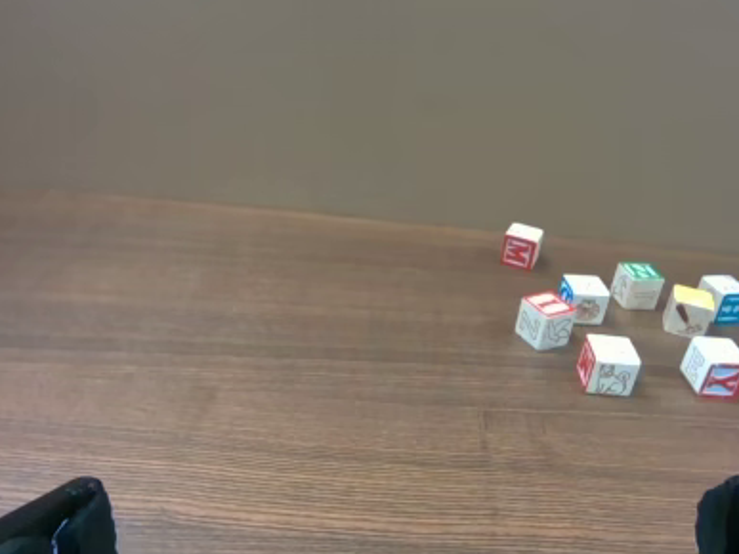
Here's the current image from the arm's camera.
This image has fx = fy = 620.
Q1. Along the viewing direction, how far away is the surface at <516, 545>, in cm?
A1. 30

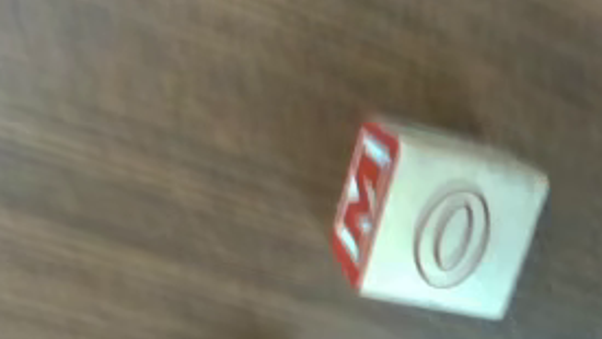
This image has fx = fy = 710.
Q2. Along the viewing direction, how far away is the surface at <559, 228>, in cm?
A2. 17

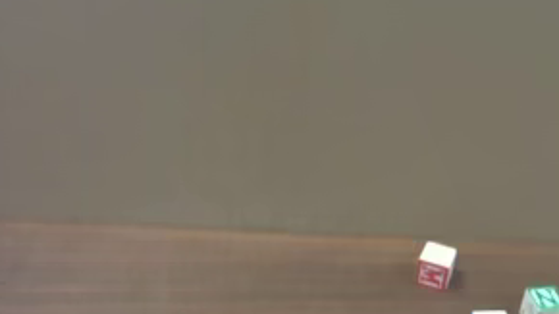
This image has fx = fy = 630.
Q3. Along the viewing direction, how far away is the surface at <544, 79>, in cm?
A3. 55

